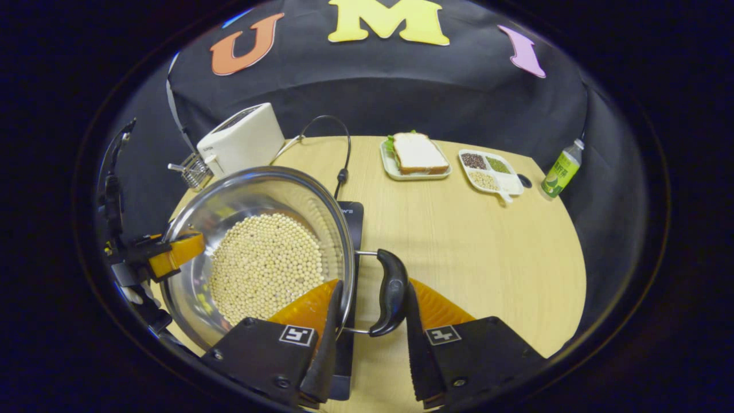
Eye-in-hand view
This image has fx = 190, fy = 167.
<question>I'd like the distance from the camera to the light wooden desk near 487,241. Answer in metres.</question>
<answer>Roughly 0.274 m from the viewpoint.</answer>
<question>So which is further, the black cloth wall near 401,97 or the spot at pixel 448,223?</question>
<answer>Probably the black cloth wall near 401,97.</answer>
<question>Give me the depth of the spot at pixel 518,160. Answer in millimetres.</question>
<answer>I'd estimate 431 mm.</answer>
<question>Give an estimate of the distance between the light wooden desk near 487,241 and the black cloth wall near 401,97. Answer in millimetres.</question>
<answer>My estimate is 504 mm.</answer>
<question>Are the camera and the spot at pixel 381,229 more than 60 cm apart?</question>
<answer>nope</answer>
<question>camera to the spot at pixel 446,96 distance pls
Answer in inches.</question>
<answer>Roughly 17.2 in from the viewpoint.</answer>
